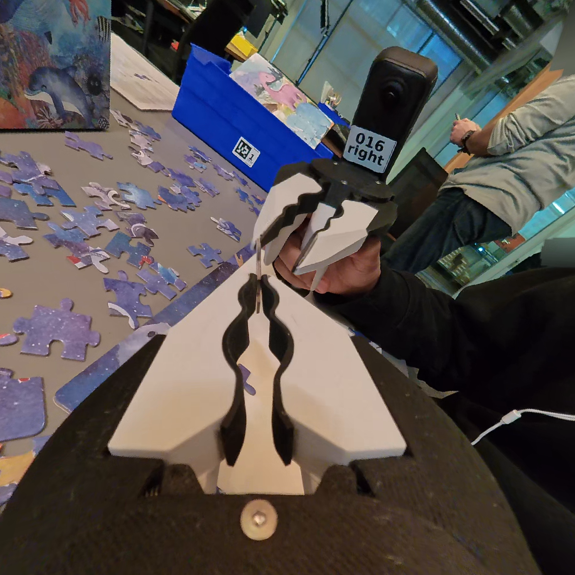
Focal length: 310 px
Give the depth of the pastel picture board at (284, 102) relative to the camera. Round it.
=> 68cm
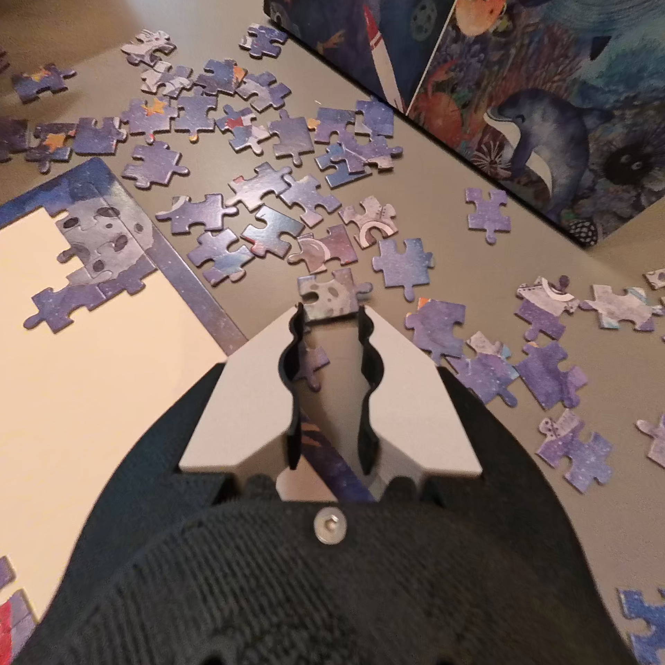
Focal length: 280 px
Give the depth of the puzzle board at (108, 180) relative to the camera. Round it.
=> 18cm
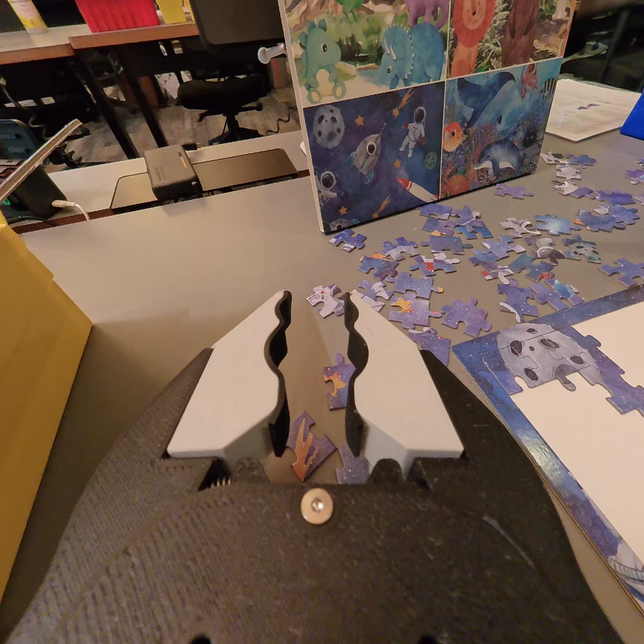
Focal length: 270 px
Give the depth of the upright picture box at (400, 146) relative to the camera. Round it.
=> 28cm
